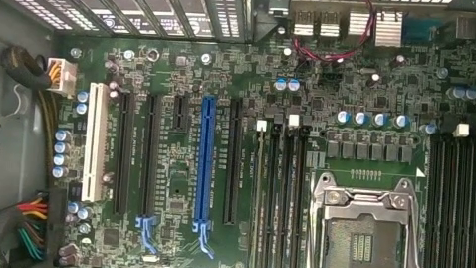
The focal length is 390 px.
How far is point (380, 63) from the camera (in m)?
0.283
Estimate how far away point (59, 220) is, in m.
0.281
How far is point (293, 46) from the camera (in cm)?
28.7
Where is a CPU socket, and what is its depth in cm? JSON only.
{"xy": [366, 260], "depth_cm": 27.6}
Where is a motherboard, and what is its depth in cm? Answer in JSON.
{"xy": [331, 184], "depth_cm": 28.1}
